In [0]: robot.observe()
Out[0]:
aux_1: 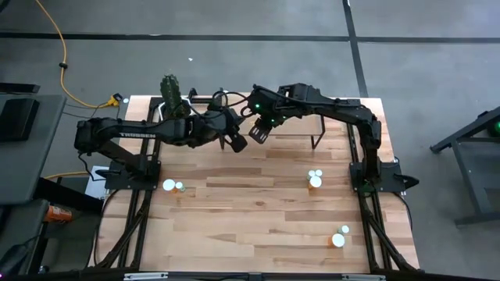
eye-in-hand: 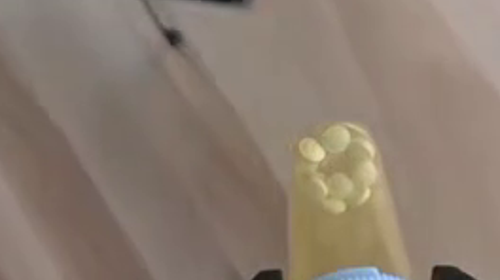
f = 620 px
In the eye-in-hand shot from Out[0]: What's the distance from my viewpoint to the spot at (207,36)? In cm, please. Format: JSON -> {"answer_cm": 21.9}
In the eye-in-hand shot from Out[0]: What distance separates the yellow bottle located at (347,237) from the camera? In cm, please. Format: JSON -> {"answer_cm": 11.5}
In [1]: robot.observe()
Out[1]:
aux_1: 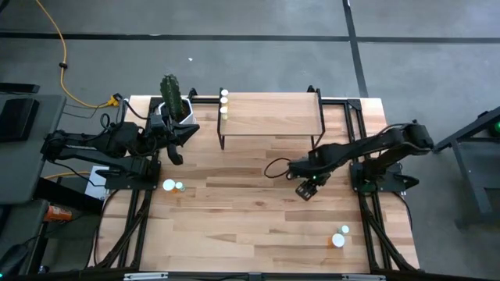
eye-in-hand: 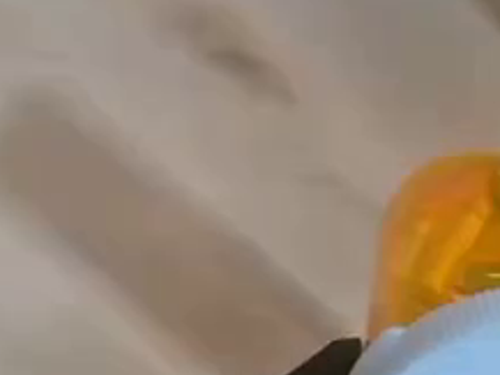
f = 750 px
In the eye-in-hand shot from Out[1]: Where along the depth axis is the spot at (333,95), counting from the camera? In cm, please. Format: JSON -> {"answer_cm": 18.6}
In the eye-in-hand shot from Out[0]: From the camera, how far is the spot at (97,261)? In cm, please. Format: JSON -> {"answer_cm": 35.6}
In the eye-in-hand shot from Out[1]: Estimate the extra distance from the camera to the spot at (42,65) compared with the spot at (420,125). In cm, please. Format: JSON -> {"answer_cm": 3.0}
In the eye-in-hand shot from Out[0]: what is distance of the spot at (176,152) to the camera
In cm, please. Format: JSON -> {"answer_cm": 36.4}
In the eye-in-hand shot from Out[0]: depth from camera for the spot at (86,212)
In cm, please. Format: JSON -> {"answer_cm": 36.1}
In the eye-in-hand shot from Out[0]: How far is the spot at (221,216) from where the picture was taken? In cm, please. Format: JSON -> {"answer_cm": 35.5}
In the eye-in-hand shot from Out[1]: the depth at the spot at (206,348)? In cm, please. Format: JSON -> {"answer_cm": 23.1}
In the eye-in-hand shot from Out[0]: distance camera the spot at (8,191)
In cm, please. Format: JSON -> {"answer_cm": 36.7}
